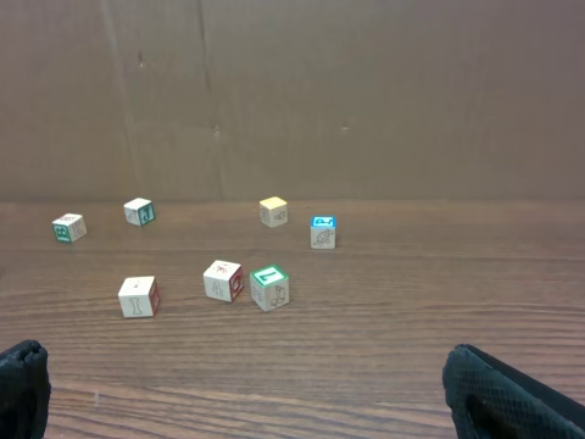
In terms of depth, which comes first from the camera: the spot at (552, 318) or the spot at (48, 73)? the spot at (552, 318)
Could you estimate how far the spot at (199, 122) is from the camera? 23.5 inches
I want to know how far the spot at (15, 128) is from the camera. 25.0 inches
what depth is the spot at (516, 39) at 20.7 inches
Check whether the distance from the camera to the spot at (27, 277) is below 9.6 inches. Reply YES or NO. NO
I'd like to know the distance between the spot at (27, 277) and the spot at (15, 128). 12.8 inches
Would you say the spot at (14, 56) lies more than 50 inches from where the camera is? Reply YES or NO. NO
